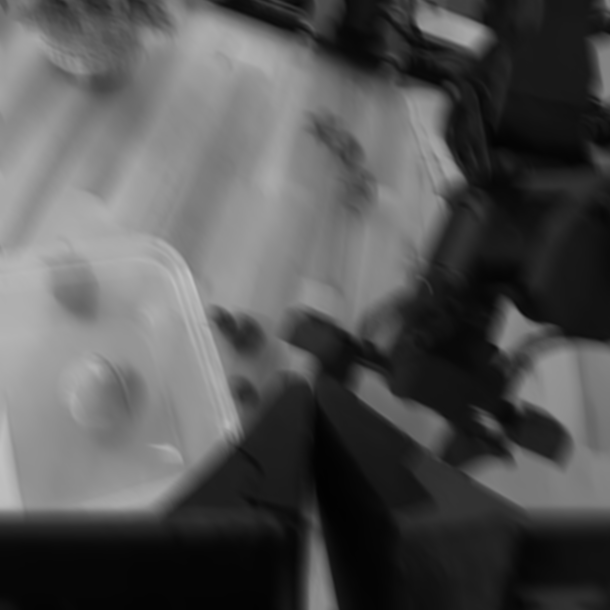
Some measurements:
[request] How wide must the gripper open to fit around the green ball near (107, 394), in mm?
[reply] about 50 mm
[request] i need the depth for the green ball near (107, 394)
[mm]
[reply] about 352 mm
